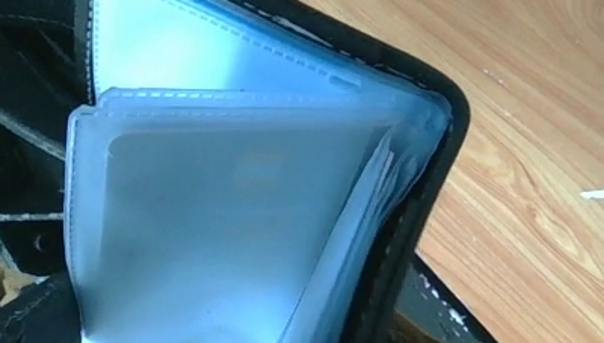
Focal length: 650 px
Looking through the camera, the spot at pixel (322, 191) is about 12.1 cm away.
The range offset of the spot at pixel (46, 62) beyond the spot at pixel (249, 171) is 4.4 cm.
The spot at pixel (192, 191) has a depth from the camera of 11.4 cm.
The distance from the camera to the spot at pixel (184, 312) is 13.3 cm.
Relative to the camera, the spot at pixel (375, 260) sits at a depth of 11.1 cm.
Looking through the camera, the spot at pixel (203, 147) is about 10.8 cm away.
Measured in 3D, the distance from the spot at pixel (249, 171) to the spot at pixel (322, 191) is 1.5 cm.
